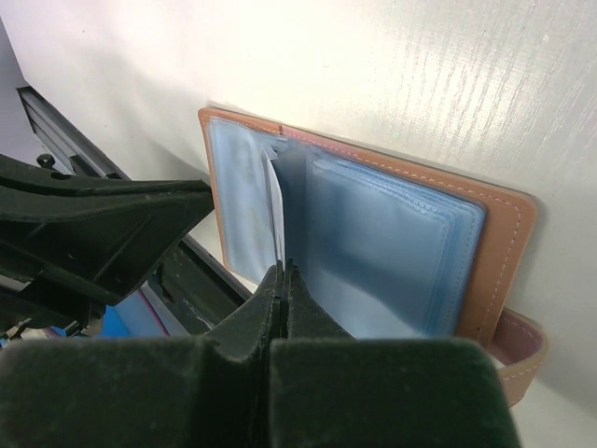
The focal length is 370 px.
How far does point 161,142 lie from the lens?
0.832ft

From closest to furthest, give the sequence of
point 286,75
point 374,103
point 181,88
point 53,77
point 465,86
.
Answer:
1. point 465,86
2. point 374,103
3. point 286,75
4. point 181,88
5. point 53,77

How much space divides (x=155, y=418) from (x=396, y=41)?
11.3 centimetres

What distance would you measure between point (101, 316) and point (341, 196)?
6.34 inches

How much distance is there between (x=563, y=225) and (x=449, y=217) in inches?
1.16

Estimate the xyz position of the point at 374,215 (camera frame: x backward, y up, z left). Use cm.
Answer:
(-13.5, 0.4, -2.7)

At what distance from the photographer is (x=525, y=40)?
86mm

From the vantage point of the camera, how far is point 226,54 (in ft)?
0.55

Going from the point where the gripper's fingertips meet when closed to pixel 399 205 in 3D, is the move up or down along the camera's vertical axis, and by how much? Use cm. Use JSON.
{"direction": "up", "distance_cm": 2.7}

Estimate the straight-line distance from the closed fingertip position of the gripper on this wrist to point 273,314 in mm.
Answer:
52

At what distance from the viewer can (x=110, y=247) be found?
0.21 m

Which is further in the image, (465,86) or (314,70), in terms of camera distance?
(314,70)

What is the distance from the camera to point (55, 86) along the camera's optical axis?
1.280ft

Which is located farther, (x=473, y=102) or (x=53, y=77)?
(x=53, y=77)

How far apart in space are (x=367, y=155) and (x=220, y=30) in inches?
3.64

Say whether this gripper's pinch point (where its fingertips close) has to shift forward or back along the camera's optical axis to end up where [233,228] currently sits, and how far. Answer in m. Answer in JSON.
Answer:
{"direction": "forward", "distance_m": 0.058}

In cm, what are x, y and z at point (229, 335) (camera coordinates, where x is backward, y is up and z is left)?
(-8.1, -2.4, 1.6)

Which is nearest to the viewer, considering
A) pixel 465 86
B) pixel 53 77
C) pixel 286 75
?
pixel 465 86

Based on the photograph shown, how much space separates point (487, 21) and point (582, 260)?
0.218 ft

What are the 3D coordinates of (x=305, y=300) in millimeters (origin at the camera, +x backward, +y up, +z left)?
(-107, -22, -1)

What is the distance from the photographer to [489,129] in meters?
0.10

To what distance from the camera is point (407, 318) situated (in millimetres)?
143

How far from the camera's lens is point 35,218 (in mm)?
170

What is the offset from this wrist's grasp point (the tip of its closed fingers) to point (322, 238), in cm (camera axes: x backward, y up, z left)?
(-1.1, 1.4, -1.5)

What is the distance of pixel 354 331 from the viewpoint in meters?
0.17

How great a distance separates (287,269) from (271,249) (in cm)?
4.5
